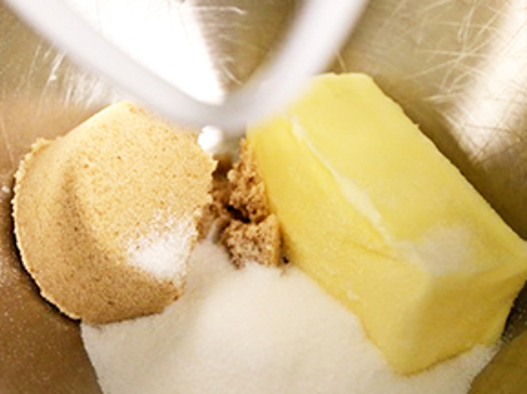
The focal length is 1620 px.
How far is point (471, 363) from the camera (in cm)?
45.0
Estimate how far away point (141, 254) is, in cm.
46.3
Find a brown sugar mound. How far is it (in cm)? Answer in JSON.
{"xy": [112, 214], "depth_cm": 46.4}
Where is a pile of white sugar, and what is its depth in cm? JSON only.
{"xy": [268, 378], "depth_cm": 44.9}
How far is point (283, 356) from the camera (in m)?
0.454
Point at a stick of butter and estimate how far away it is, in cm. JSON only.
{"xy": [387, 223], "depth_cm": 44.5}
